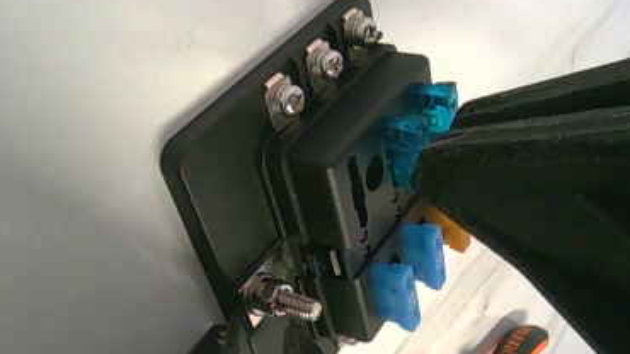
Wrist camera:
can u tell if the blue fuse near (392,278) is left or right of gripper
(A) left (B) right
(B) right
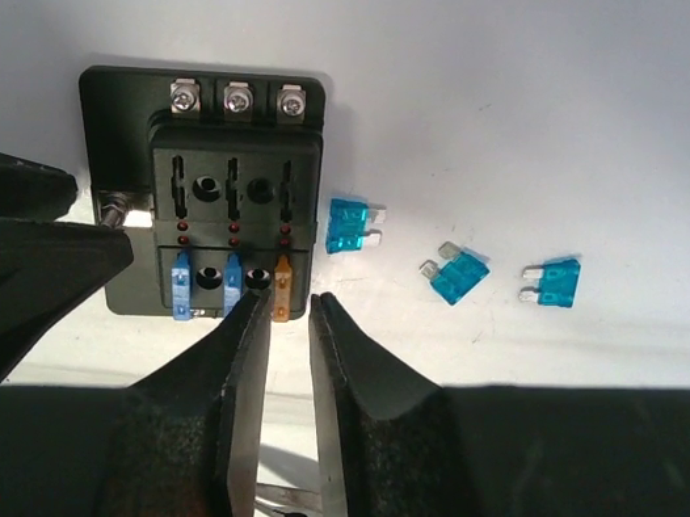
can u tell if the tiny blue plastic fuse near (180,274) is left or right of gripper
(A) left (B) right
(A) left
